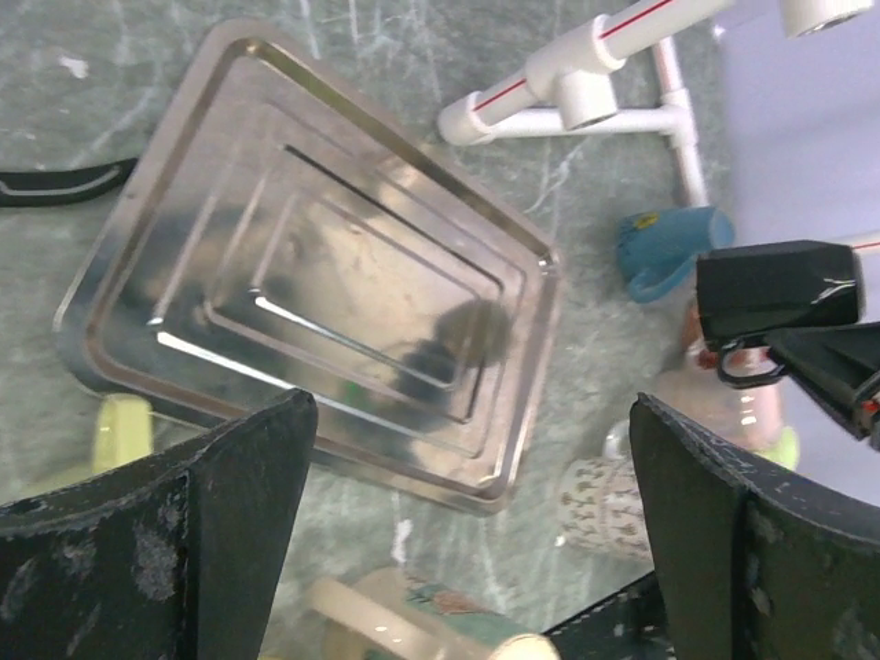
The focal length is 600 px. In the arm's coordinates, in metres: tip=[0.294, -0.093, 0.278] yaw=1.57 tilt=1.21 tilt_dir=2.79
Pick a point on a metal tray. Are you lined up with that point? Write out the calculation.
Metal tray: at (311, 264)
Going straight down, the gripper lands at: (177, 423)
Error right in the image ≈ 0.072 m
Error up in the image ≈ 0.111 m
Image right, in the arm's axes = (cos(yaw), sin(yaw)) = (cos(1.57), sin(1.57)) = (0.001, 1.000)
Image up, in the arm's axes = (-sin(yaw), cos(yaw)) = (-1.000, 0.001)
Move = error right · image right + error up · image up = 0.072 · (0.001, 1.000) + 0.111 · (-1.000, 0.001) = (-0.111, 0.072) m
Target = tip + move = (0.294, -0.093) + (-0.111, 0.072) = (0.183, -0.021) m
Length of the move = √((-0.111)² + 0.072²) = 0.132 m
Lined up (within 0.02 m)? 0.132 ≥ 0.02, so no
